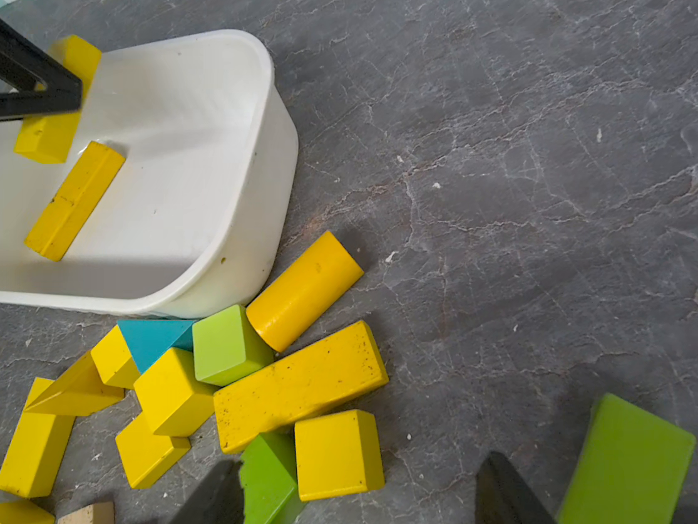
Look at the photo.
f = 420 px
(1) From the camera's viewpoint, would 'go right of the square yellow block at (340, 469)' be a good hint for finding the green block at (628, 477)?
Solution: Yes
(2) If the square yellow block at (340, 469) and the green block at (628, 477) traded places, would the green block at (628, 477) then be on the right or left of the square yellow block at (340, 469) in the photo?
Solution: Left
